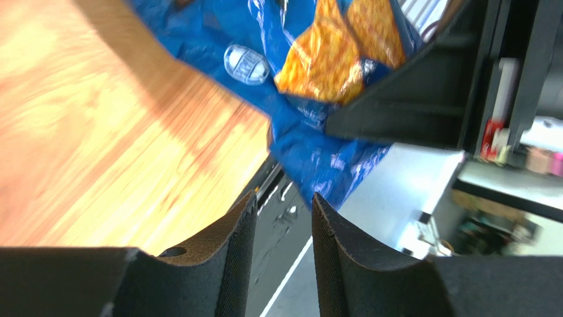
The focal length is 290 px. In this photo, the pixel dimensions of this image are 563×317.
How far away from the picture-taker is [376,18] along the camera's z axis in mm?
171

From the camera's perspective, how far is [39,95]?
175 mm

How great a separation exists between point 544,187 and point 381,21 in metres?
4.430

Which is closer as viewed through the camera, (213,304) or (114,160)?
(213,304)

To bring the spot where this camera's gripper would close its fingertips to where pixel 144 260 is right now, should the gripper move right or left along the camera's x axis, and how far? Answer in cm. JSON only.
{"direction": "left", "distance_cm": 1.9}

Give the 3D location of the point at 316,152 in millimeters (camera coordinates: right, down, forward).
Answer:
(20, -6, 185)

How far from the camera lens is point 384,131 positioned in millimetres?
175

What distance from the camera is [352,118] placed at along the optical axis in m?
0.176

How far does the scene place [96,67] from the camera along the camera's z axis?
19.1 centimetres

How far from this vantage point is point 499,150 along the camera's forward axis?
14.2 centimetres

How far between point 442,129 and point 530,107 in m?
0.040

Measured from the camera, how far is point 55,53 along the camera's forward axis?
175mm

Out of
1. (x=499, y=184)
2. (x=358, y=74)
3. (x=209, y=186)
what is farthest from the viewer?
(x=499, y=184)

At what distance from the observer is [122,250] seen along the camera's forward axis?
3.5 centimetres

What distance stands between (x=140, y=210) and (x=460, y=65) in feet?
0.822

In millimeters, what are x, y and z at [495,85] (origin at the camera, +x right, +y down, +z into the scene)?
(102, -37, 137)

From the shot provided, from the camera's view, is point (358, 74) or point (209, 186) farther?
point (209, 186)

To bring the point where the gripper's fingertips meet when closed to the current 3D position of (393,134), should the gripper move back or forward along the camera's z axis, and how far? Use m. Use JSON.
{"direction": "forward", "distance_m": 0.024}

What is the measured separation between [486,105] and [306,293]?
39.8 centimetres

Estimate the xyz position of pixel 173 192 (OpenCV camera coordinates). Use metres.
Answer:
(-0.100, 0.028, 0.256)

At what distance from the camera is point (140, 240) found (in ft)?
0.810

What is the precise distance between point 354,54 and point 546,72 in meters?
0.092

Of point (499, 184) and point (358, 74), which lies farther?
point (499, 184)

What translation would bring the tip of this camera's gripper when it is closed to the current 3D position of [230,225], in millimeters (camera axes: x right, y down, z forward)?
(-18, 3, -52)

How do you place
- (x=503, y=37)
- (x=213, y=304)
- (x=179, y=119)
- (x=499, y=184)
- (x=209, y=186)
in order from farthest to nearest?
(x=499, y=184)
(x=209, y=186)
(x=179, y=119)
(x=503, y=37)
(x=213, y=304)

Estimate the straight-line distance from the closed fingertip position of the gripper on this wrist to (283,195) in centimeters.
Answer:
20.8

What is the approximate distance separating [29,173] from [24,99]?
47 mm
